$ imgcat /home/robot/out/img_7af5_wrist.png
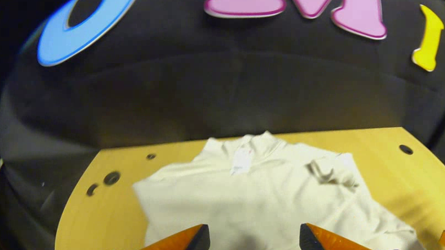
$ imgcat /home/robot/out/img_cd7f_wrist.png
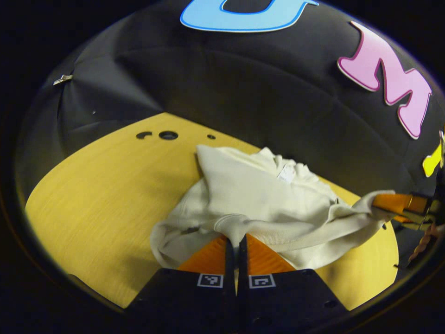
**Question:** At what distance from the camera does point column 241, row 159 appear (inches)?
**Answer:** Somewhere near 13.0 inches.

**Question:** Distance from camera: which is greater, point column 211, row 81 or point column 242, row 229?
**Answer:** Point column 211, row 81, I'd say.

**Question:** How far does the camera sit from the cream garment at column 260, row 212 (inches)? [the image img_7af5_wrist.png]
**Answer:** About 9.4 inches from the camera.

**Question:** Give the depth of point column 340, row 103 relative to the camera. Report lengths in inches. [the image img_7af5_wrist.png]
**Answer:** 13.7 inches or so.

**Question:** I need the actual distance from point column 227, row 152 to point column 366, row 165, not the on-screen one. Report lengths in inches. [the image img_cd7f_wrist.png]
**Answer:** I get 16.5 inches.

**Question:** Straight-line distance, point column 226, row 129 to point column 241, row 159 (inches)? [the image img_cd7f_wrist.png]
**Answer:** Approximately 6.2 inches.

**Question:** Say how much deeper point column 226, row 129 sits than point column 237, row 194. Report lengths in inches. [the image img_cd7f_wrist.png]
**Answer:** About 7.9 inches.

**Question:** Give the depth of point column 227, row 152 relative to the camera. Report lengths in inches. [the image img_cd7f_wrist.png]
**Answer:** I'd say 12.8 inches.

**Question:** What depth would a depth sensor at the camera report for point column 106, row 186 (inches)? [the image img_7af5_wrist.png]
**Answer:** 13.3 inches or so.

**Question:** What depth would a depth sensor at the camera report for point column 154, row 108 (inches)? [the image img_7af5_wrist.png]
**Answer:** 14.5 inches.

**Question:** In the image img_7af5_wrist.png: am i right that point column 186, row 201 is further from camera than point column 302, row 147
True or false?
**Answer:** false

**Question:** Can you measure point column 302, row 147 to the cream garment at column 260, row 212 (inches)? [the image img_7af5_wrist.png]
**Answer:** That's roughly 8.0 inches.

